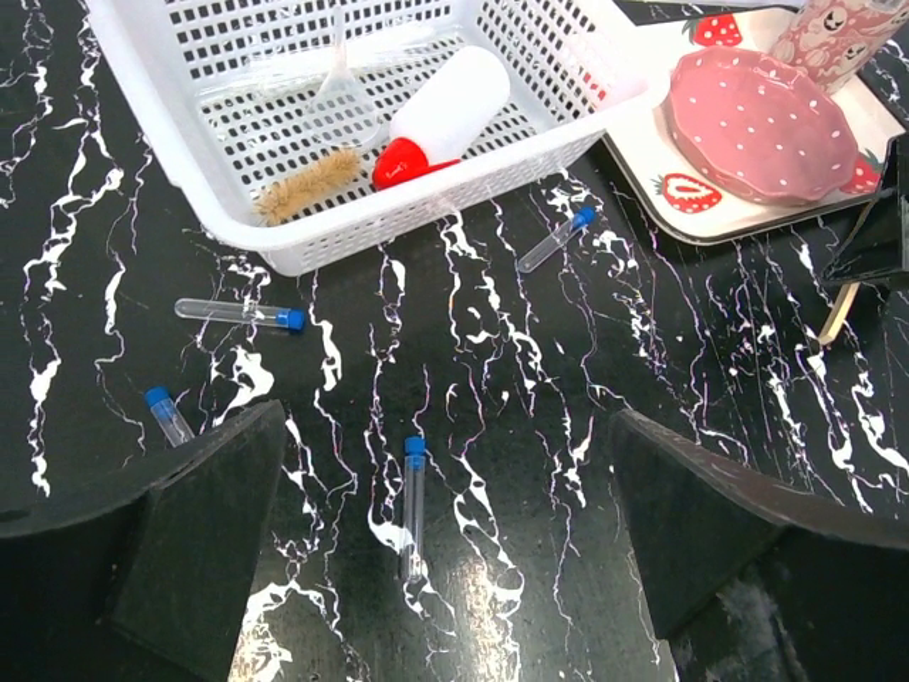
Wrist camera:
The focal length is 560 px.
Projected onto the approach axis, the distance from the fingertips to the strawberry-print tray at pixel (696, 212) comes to 328 mm.
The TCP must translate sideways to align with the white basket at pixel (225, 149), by 182 mm to the left.
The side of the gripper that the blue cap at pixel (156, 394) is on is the left.
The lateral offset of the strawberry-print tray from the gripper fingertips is 213 mm to the right.
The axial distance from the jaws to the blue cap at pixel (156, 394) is 116 mm.
